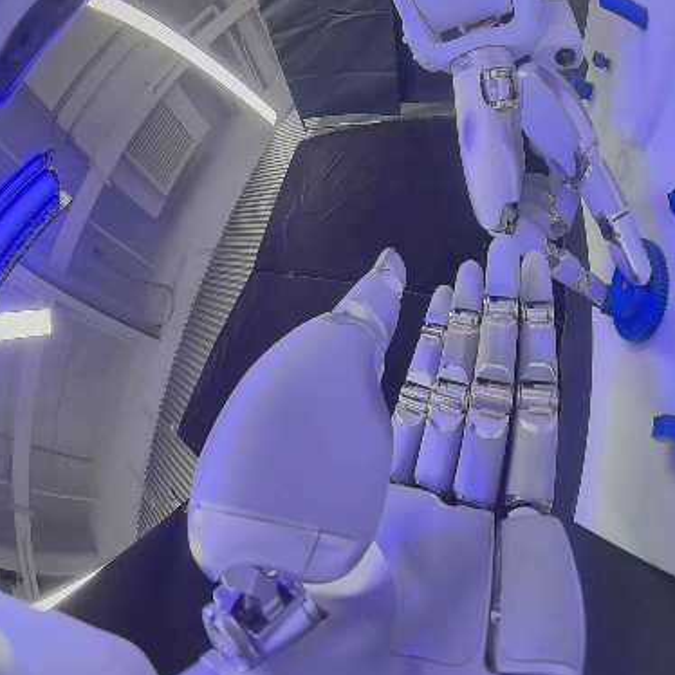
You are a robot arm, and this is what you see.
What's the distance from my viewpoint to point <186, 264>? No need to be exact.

roughly 1610 mm

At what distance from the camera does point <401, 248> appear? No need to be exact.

roughly 829 mm

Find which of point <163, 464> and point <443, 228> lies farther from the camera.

point <163, 464>

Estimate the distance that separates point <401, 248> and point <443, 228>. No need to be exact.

roughly 159 mm

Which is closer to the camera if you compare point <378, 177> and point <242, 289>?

point <378, 177>

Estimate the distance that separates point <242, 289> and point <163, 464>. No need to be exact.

roughly 948 mm

